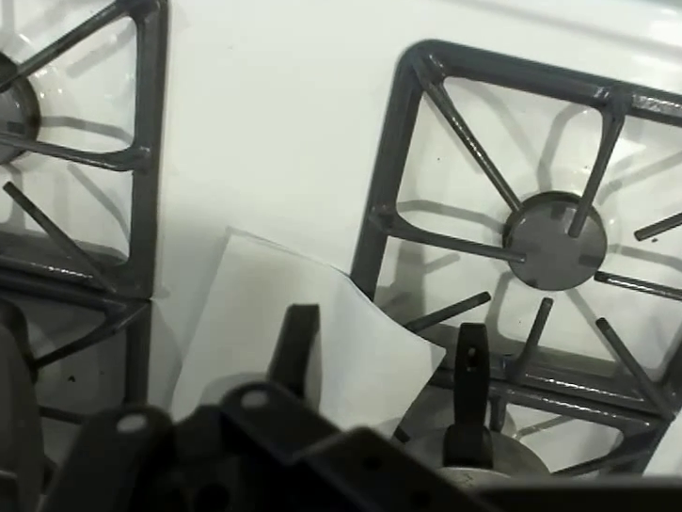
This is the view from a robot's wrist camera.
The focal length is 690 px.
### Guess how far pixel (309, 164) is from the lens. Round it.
47 centimetres.

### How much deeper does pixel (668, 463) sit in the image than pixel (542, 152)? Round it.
8 centimetres.

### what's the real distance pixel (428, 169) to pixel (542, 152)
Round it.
8 centimetres.

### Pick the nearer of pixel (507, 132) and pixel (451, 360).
Pixel (507, 132).

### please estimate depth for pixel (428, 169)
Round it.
48 centimetres.

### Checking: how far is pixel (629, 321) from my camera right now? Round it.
51 centimetres.

